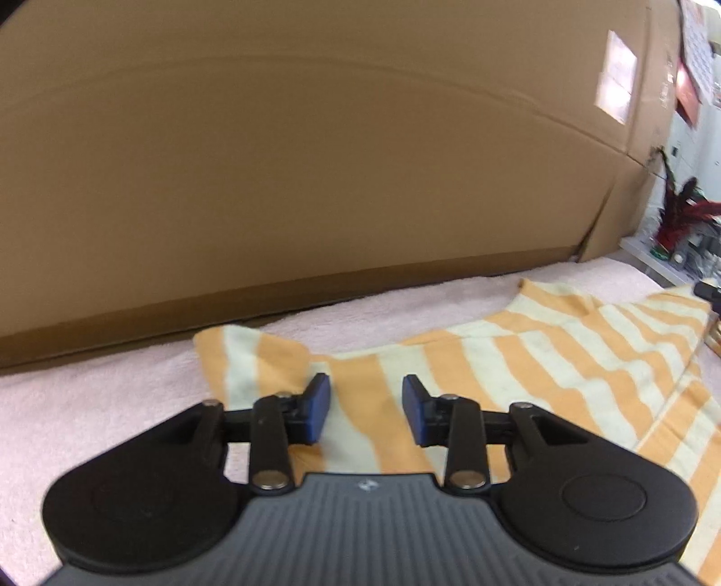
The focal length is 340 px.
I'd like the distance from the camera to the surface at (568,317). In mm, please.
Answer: 243
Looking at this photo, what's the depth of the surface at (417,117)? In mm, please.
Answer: 175
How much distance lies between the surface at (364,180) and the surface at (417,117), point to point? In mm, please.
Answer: 50
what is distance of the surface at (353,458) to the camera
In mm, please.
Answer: 126
